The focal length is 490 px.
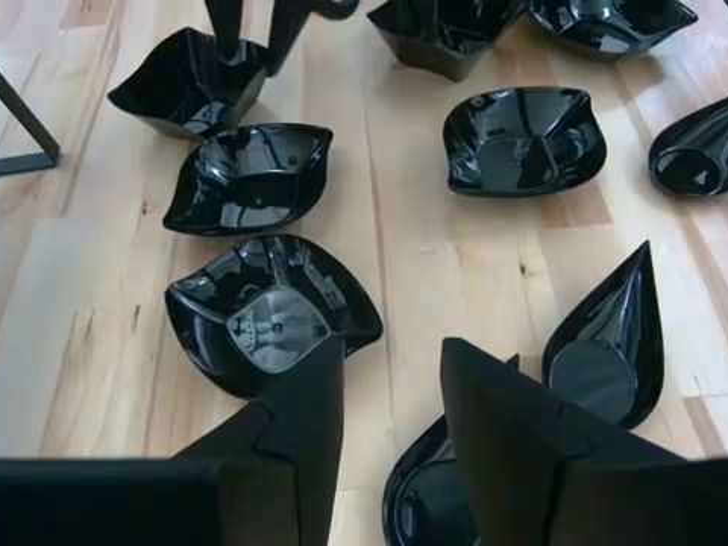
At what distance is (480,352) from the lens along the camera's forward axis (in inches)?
3.84

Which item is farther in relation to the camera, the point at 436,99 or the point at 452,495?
the point at 436,99

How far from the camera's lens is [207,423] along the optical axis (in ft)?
0.78

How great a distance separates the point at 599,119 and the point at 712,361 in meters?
0.17

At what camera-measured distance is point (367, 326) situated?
9.27 inches

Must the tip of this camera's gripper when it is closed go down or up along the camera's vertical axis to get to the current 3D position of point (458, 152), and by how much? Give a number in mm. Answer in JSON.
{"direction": "up", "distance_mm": 90}

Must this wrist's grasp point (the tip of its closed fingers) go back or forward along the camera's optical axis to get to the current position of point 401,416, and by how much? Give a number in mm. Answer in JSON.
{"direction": "forward", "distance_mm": 124}

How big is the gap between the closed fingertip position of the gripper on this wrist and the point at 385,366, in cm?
14.0

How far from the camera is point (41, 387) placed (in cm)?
25.3

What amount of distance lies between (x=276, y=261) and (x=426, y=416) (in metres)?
0.11

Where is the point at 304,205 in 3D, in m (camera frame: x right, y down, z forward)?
(-0.033, -0.037, 0.271)

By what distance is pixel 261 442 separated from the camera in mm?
61

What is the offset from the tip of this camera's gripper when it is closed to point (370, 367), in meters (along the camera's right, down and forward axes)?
(-0.004, 0.027, 0.137)

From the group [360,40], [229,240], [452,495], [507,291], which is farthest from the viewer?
[360,40]

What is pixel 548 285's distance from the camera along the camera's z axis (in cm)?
26.4

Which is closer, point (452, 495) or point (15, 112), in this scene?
point (452, 495)

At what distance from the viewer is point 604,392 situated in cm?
22.3

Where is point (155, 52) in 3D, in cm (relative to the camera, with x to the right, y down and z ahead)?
(-13.9, -14.6, 32.2)

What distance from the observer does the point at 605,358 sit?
231 mm

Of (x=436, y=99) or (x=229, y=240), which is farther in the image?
(x=436, y=99)

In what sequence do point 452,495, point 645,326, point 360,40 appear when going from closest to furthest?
point 452,495 < point 645,326 < point 360,40

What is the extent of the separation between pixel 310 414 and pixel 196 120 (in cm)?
29.8

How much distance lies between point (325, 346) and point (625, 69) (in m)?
0.35

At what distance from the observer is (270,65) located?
0.31 meters

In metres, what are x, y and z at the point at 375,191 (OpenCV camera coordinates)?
(0.007, -0.050, 0.305)

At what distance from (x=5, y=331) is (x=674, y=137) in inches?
15.96

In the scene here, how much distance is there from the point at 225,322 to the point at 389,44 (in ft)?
0.80
